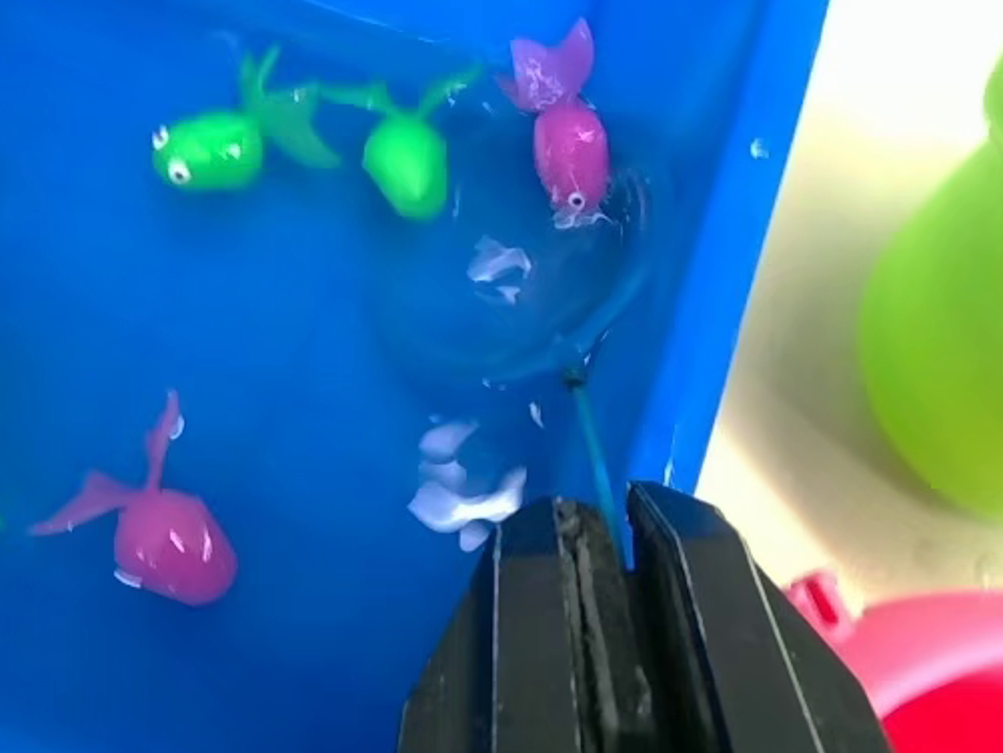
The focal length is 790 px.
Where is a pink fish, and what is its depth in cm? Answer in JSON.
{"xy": [175, 551], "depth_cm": 14.6}
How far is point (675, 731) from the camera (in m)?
0.062
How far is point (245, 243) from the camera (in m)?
0.173
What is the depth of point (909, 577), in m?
0.192
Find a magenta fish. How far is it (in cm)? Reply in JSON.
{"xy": [571, 141], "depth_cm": 16.5}
